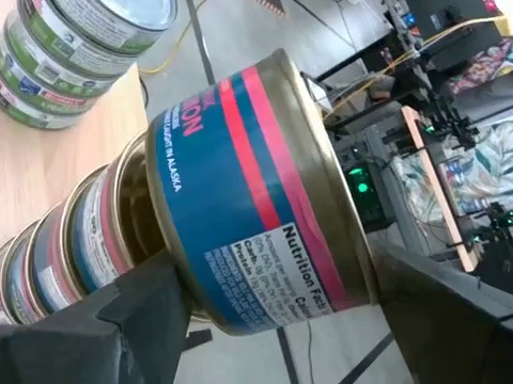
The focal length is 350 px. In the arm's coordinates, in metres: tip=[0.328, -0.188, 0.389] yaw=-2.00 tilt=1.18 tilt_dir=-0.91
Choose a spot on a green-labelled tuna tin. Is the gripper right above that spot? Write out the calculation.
Green-labelled tuna tin: pixel (74, 84)
Spot straight below the gripper: (14, 351)
Gap right in the image ~ -0.050 m, after correcting for the viewing angle (in raw pixels, the point is right of the landing spot)
Gap up in the image ~ 0.170 m
Image right, in the arm's axes = (cos(yaw), sin(yaw)) = (cos(-2.00), sin(-2.00)) = (-0.416, -0.909)
Image up, in the arm's axes = (-sin(yaw), cos(yaw)) = (0.909, -0.416)
Move = gap right * image right + gap up * image up = -0.050 * (-0.416, -0.909) + 0.170 * (0.909, -0.416) = (0.175, -0.025) m
New position = tip + move = (0.328, -0.188) + (0.175, -0.025) = (0.503, -0.213) m
Length of the move = sqrt(0.175**2 + (-0.025)**2) = 0.177 m
Lined up (within 0.02 m)? 0.177 >= 0.02, so no
